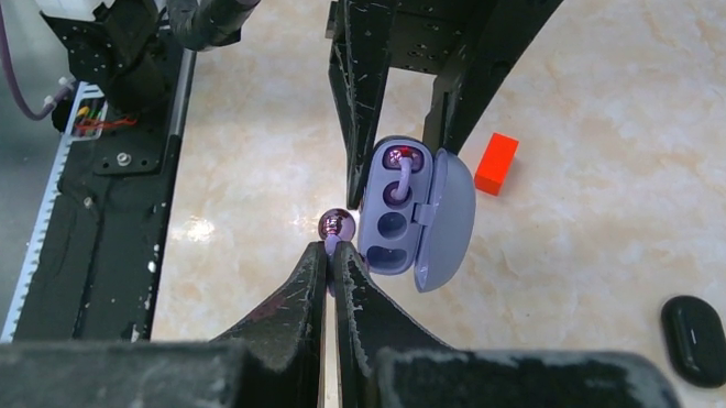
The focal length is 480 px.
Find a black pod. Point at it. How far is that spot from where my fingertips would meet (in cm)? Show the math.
Where the fingertips would meet: at (332, 254), depth ≈ 14.9 cm
Black pod: at (693, 330), depth ≈ 35.0 cm
Ahead = object depth − fingertip depth = 35.0 − 14.9 = 20.1 cm
Right of the fingertips ≈ 26.3 cm
Down from the fingertips ≈ 8.6 cm
Total distance = √(ahead² + right² + down²) = √(20.1² + 26.3² + 8.6²) = 34.2 cm
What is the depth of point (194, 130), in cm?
50.5
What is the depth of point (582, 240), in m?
0.41
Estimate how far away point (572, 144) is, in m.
0.46
